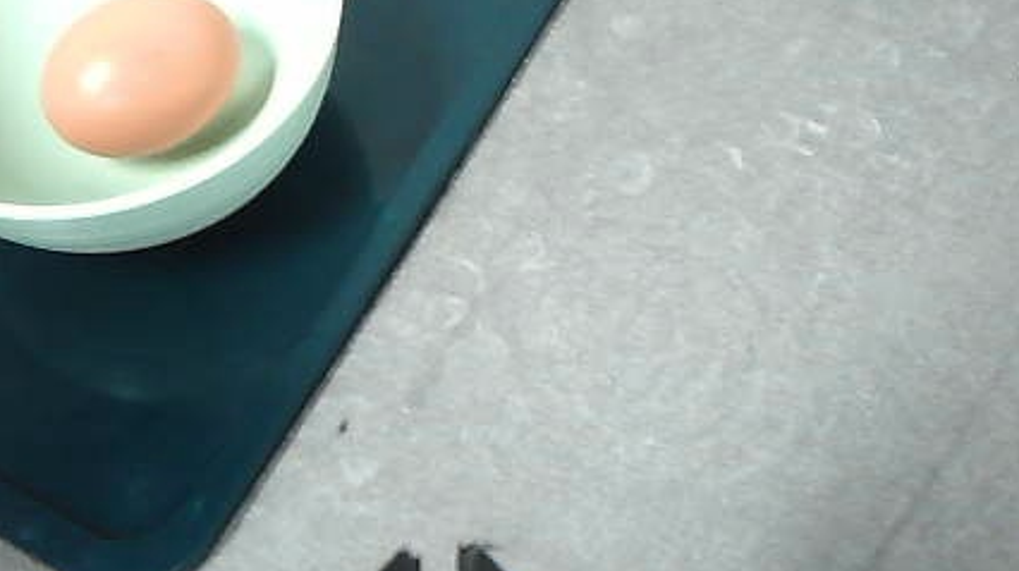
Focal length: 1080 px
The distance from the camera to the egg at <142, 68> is 11 in.
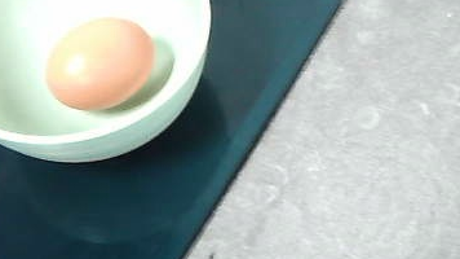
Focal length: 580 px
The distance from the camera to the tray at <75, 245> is 12 in.
